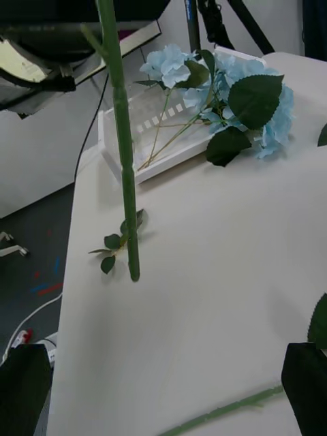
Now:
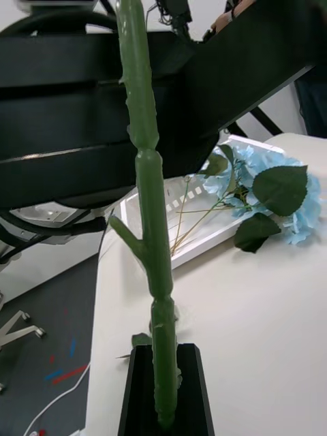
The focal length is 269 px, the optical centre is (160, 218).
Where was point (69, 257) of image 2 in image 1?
[51, 182]
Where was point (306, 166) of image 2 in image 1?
[282, 76]
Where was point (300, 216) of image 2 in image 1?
[269, 129]
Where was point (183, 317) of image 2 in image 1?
[152, 220]
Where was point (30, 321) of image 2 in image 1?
[14, 242]
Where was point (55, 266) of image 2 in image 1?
[37, 190]
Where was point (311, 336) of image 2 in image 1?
[259, 233]
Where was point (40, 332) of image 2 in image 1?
[24, 252]
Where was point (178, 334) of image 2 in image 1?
[145, 234]
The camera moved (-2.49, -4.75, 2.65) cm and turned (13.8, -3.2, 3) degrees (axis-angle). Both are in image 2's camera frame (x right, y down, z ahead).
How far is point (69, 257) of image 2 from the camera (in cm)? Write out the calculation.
Match in image 1: (51, 182)
Lens distortion: small
With the camera's turn undone = (51, 182) rotated by (-13.8, 3.2, -3) degrees = (68, 252)
Disparity in y = 252 - 257 = -5 px, too small to triangulate
Estimated depth ≈ 257.4 cm
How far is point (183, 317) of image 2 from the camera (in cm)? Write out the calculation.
Match in image 1: (152, 220)
Lens distortion: small
With the camera's turn undone = (152, 220) rotated by (-13.8, 3.2, -3) degrees = (169, 286)
Disparity in y = 286 - 317 = -31 px
Pixels from centre = 286 - 218 = 68 px
Depth = (focal length * move down - pixels from centre * move ahead) / disparity = (269 * (-4.75) - 68 * 2.65) / (-31) = (-1277.75 - 180.2) / (-31) = -1457.95 / (-31) = 47.0 cm
